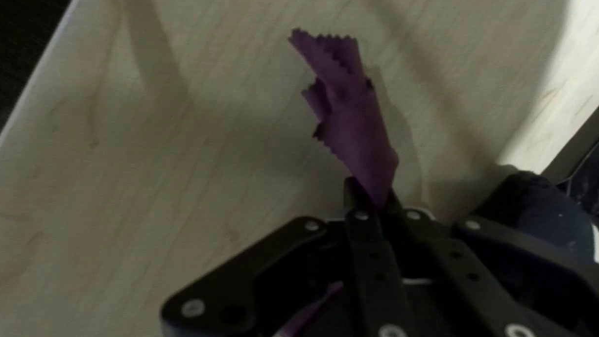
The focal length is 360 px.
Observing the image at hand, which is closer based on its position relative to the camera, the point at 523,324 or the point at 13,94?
the point at 523,324

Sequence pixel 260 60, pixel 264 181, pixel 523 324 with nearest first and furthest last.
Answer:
pixel 523 324 → pixel 260 60 → pixel 264 181

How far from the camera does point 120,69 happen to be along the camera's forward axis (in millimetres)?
137

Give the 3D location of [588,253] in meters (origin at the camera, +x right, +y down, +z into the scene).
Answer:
(0.152, 0.045, 0.187)

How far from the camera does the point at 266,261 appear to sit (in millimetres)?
101

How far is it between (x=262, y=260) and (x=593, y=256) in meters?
0.192

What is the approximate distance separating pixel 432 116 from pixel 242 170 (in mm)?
98

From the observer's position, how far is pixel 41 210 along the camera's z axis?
0.148 m

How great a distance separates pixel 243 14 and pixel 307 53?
0.029m

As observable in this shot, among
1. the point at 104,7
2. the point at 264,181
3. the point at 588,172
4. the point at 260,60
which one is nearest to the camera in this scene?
the point at 104,7

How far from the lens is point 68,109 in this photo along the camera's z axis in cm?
13.7

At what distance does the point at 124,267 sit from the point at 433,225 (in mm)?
136

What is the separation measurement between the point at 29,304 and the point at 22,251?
0.089 ft

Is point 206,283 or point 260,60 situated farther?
point 260,60

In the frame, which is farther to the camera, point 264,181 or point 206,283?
point 264,181

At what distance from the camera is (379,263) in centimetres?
9.5

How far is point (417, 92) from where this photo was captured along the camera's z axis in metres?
0.174

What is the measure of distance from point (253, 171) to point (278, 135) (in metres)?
0.020

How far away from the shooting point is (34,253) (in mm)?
153

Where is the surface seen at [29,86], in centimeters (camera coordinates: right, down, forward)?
(-9.8, -3.0, 13.2)

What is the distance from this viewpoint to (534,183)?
0.185 meters

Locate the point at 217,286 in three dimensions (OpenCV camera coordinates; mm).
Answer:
(-21, 30, 92)

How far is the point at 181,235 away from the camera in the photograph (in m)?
0.168
